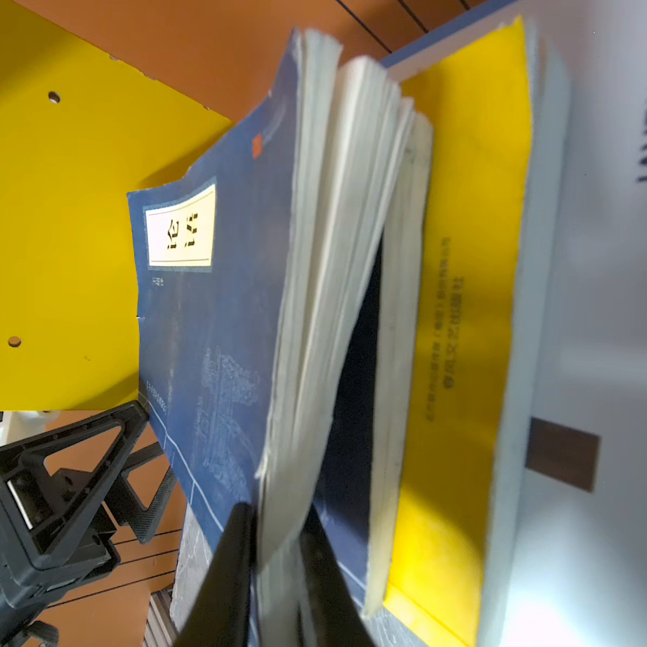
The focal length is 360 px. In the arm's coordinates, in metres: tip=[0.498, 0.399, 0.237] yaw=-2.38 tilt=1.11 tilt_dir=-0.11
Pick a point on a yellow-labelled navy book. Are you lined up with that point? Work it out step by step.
Yellow-labelled navy book: pixel (216, 314)
Going straight down, the gripper lands at: (337, 507)
Offset right in the image ≈ -0.026 m
Offset up in the image ≈ 0.058 m
Image right, in the arm's axes = (cos(yaw), sin(yaw)) = (cos(-2.38), sin(-2.38)) = (-0.724, -0.690)
Image up, in the arm's axes = (-sin(yaw), cos(yaw)) = (0.690, -0.724)
Move = offset right * image right + offset up * image up = -0.026 * (-0.724, -0.690) + 0.058 * (0.690, -0.724) = (0.059, -0.024) m
Target = tip + move = (0.498, 0.399) + (0.059, -0.024) = (0.557, 0.375) m
Distance to move = sqrt(0.059^2 + (-0.024)^2) = 0.064 m
Lined up (within 0.02 m)? 0.064 >= 0.02, so no
